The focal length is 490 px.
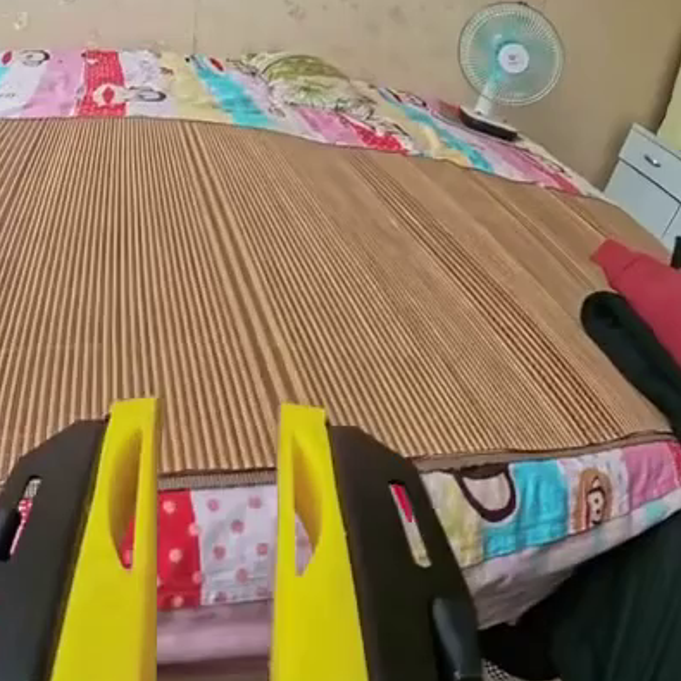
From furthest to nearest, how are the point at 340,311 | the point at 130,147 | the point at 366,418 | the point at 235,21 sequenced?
the point at 235,21, the point at 130,147, the point at 340,311, the point at 366,418

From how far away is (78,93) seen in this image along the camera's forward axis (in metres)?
1.06

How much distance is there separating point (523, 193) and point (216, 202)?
0.90 meters

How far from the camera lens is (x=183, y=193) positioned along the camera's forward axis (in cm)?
71.7

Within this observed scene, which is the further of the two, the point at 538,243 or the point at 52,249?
the point at 538,243

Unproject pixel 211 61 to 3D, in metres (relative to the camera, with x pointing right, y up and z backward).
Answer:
(-0.405, 1.013, -1.572)

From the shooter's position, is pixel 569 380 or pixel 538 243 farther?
pixel 538 243

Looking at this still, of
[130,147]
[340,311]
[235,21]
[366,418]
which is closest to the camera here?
[366,418]

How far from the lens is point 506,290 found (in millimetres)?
780

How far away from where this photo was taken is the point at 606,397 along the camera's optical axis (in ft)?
2.09

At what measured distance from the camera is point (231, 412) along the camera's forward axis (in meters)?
0.40

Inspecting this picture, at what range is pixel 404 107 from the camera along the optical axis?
1.75m

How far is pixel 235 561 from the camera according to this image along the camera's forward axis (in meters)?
0.32

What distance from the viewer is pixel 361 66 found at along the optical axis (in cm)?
185.2

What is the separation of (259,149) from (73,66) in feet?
2.88

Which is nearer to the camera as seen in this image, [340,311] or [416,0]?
[340,311]

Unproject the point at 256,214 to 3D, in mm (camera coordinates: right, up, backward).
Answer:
(-121, 191, -722)

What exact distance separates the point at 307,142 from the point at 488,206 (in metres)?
0.43

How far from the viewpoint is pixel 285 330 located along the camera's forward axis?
1.708ft

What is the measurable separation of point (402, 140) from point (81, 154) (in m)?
0.89

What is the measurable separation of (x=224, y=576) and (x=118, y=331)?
0.26 metres

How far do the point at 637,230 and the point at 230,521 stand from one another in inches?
61.84

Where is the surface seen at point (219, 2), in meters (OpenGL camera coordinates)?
(-0.360, 1.248, -1.535)
